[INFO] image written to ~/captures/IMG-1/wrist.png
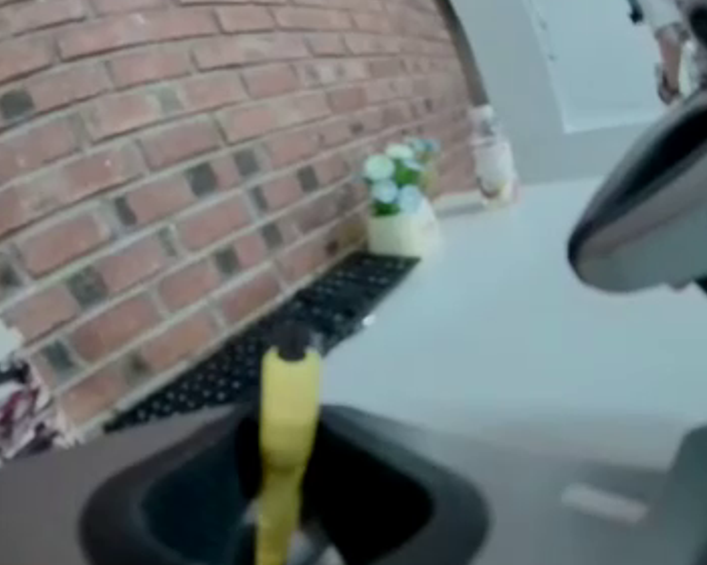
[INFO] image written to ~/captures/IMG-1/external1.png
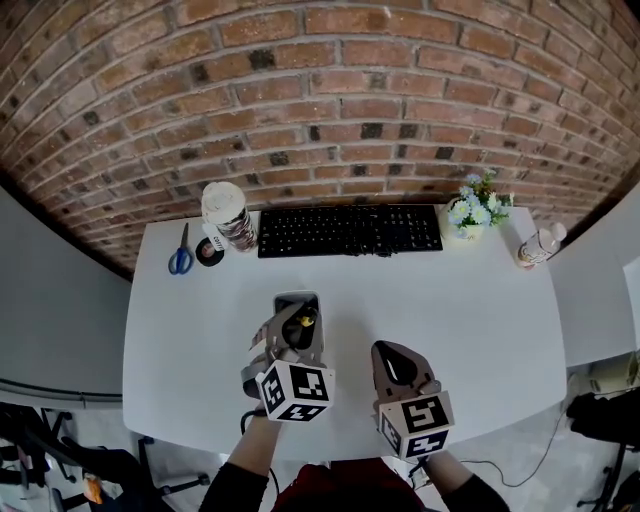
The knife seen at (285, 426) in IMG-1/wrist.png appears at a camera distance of 7.6 centimeters.
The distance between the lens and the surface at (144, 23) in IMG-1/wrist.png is 25.2 centimeters.
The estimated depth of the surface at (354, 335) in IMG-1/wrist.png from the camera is 34.5 centimeters.
